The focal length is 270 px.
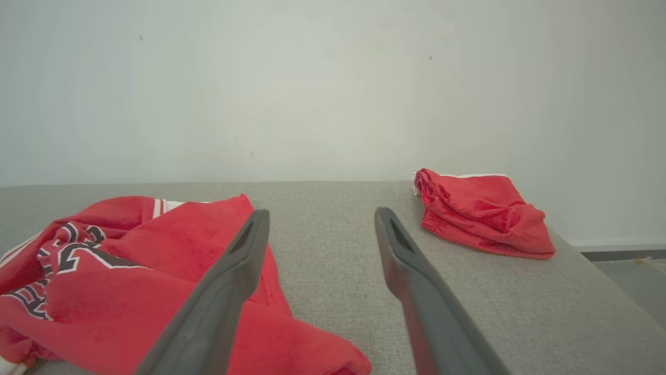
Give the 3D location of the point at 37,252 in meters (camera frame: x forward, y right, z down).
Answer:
(0.231, -0.272, 0.059)

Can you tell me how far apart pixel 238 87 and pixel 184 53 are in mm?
118

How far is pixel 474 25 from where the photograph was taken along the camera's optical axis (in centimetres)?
53.5

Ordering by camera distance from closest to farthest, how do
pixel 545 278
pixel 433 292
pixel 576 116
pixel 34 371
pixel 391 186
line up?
1. pixel 433 292
2. pixel 34 371
3. pixel 545 278
4. pixel 391 186
5. pixel 576 116

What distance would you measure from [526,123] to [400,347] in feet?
1.978

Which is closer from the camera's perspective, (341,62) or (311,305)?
(311,305)

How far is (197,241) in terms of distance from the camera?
0.946 feet

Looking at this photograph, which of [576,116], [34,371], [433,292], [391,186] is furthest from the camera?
[576,116]

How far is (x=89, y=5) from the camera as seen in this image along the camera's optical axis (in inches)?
20.26

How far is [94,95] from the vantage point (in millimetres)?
576

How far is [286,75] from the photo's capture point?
0.567 meters

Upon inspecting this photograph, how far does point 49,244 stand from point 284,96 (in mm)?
451

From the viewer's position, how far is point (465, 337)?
0.201 feet

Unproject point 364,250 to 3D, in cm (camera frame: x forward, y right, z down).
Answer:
(30.6, 3.6, 7.2)

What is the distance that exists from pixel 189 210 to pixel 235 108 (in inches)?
13.34

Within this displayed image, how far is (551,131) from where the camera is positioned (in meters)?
0.605

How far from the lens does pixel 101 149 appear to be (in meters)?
0.620

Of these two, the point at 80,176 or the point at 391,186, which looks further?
the point at 80,176

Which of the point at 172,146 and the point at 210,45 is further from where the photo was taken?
the point at 172,146

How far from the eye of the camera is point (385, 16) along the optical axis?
0.530 meters

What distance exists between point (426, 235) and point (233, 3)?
533 mm

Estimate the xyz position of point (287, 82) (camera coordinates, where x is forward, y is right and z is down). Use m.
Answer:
(0.571, -0.094, -0.214)

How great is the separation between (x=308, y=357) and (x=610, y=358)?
0.249 m
